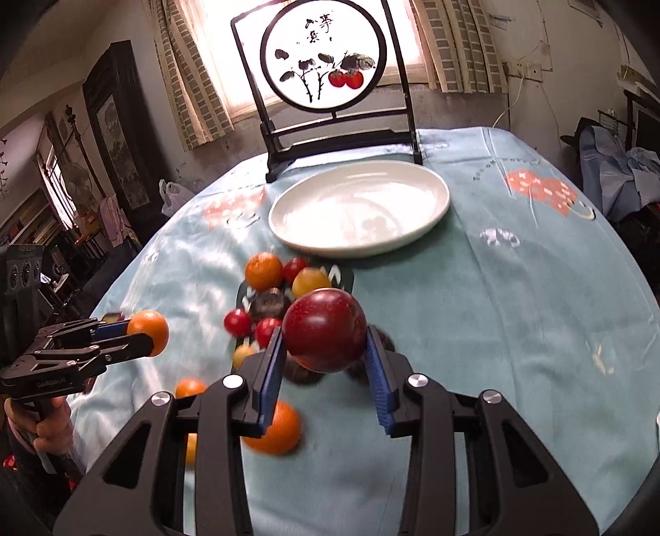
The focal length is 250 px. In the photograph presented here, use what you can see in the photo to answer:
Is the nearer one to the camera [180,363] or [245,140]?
[180,363]

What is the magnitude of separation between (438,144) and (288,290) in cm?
51.1

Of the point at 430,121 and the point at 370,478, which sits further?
the point at 430,121

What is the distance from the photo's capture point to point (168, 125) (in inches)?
47.69

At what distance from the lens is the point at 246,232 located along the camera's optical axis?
40.8 centimetres

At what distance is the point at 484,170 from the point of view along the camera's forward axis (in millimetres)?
362

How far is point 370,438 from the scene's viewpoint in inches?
5.77

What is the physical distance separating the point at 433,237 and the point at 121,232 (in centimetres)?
214.7

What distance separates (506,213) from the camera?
0.263 meters

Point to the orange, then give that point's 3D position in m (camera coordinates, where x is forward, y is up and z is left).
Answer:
(149,328), at (0.156, -0.045, 0.136)

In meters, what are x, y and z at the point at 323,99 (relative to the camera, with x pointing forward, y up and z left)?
(0.483, 0.386, 0.007)

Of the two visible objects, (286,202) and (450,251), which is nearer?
(450,251)

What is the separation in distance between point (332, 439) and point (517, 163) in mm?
527

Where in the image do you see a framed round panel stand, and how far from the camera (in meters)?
(326, 74), 0.436 meters

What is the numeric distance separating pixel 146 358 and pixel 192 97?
1.325m

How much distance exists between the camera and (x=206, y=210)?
51.2 cm

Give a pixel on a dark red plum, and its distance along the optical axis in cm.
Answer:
(325, 335), 9.7 cm

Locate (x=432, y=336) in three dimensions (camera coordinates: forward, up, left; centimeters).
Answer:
(19.4, -5.6, -8.8)

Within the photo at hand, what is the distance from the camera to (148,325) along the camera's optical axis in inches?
6.18

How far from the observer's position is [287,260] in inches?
12.46
